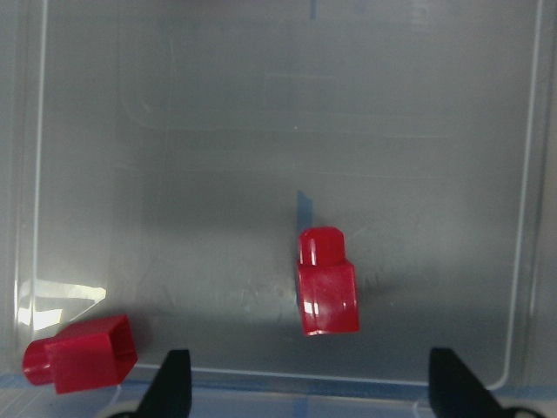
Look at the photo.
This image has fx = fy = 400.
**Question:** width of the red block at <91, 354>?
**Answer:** I'd estimate 4.0 centimeters.

